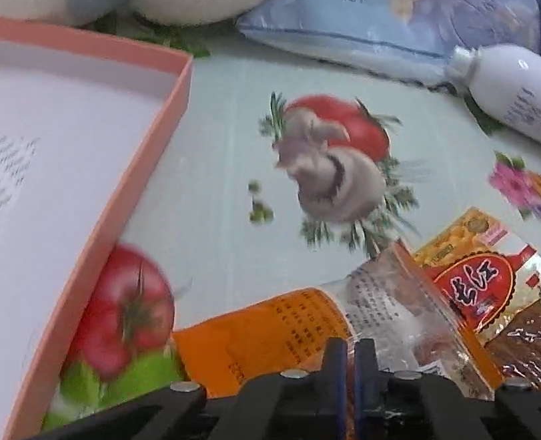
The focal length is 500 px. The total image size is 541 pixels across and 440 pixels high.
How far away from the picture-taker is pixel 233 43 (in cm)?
33.3

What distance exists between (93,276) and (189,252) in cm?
4.8

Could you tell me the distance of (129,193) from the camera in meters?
0.212

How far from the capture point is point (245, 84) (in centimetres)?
30.6

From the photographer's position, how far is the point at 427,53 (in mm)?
339

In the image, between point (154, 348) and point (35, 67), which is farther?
point (35, 67)

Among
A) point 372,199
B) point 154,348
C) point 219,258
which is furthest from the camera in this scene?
point 372,199

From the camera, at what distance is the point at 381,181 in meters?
0.274

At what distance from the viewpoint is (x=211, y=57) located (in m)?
0.317

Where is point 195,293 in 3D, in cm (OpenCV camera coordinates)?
(-3.2, 3.1, 21.1)

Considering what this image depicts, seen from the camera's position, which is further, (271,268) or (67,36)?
(67,36)

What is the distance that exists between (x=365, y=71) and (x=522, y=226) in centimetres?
15.3

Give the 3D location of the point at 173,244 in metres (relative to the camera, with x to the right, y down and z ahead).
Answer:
(-0.044, 0.011, 0.225)

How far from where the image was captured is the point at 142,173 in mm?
223

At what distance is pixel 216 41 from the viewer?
1.081 feet

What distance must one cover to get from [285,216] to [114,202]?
89mm

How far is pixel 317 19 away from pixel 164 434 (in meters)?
0.294
